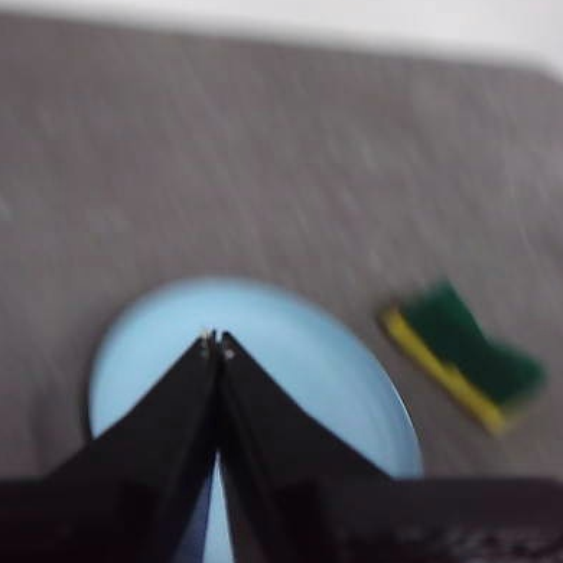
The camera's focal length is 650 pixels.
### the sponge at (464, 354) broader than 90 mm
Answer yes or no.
No.

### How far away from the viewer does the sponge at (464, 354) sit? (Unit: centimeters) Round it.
48

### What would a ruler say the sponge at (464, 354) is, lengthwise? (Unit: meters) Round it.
0.11

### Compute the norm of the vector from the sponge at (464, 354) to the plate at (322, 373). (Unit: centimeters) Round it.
12

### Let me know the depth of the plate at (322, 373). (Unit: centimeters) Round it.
44

